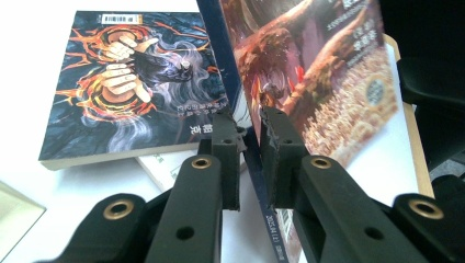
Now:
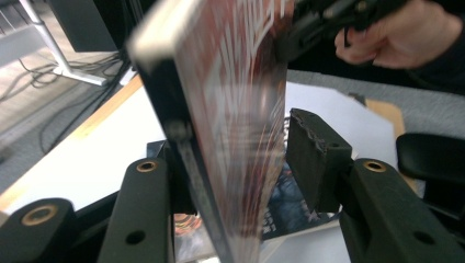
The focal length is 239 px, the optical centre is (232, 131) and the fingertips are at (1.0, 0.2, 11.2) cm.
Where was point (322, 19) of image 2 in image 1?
out of view
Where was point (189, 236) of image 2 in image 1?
[130, 122]
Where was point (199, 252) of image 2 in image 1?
[143, 144]
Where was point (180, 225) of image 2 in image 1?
[117, 108]
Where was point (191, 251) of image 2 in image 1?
[131, 141]
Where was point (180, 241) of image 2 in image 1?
[114, 128]
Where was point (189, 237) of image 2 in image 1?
[130, 123]
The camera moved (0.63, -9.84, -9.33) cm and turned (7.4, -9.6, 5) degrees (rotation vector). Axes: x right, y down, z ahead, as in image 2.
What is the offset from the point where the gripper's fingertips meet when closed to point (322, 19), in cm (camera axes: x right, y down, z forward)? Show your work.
Match in image 1: out of view, so can't triangulate
Estimated depth ~ 18.1 cm
Right of the camera ~ 7.0 cm
Down from the camera ~ -8.6 cm
From the fingertips = (right, down, depth) - fingertips = (7.0, -8.6, 18.1) - (1.0, 0.2, 11.2) = (6.0, -8.8, 6.9) cm
Is that point where the fingertips would close? no
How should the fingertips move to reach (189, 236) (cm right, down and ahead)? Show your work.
Match in image 1: (130, 122)
Lens distortion: small
Corrected for the turn = (130, 122) rotated by (-7.4, 9.6, -5) degrees = (175, 159)
Disparity in y = 159 - 236 = -77 px
Pixels from centre = 159 - 131 = 28 px
Depth = (focal length * move down - pixels from centre * move ahead) / disparity = (239 * (-9.84) - 28 * (-9.33)) / (-77) = (-2351.76 - (-261.24)) / (-77) = -2090.52 / (-77) = 27.1 cm
Right of the camera = (x - centre x) * depth / focal length = (189 - 232) * 27.1 / 239 = -4.9 cm
Down from the camera = (y - centre y) * depth / focal length = (236 - 131) * 27.1 / 239 = 11.9 cm
From the fingertips = (right, down, depth) - fingertips = (-4.9, 11.9, 27.1) - (1.0, 0.2, 11.2) = (-5.9, 11.7, 15.9) cm
Is that point where the fingertips would close? no
